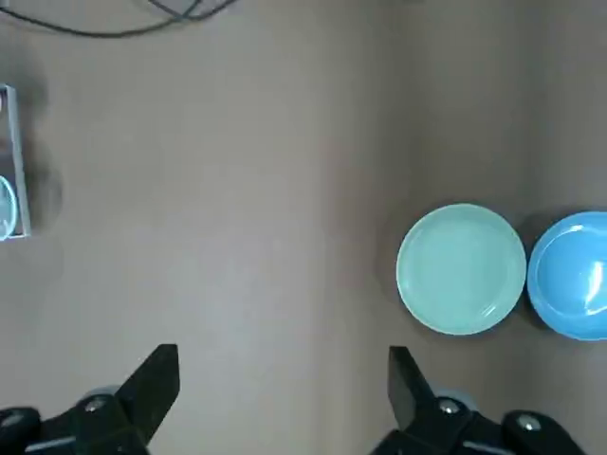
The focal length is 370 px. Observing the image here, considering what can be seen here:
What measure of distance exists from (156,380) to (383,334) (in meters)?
0.506

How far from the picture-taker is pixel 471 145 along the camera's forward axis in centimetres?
57.3

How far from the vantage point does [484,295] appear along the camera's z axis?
57.4 centimetres

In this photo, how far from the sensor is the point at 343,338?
0.581 m

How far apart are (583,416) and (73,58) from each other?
986 millimetres

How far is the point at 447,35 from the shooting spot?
1.857 feet

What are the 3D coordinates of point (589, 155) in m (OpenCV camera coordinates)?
(0.448, -0.121, 0.574)

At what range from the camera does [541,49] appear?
567 millimetres

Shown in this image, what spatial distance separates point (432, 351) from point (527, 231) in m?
0.243

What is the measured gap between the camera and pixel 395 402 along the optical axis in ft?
0.422

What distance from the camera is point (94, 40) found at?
1.852 feet

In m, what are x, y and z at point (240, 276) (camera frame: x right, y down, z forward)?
(-0.101, 0.068, 0.578)

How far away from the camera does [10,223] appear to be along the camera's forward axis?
0.522m

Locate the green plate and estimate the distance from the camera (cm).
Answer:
(461, 269), 57.4 cm

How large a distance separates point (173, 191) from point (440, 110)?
0.435m
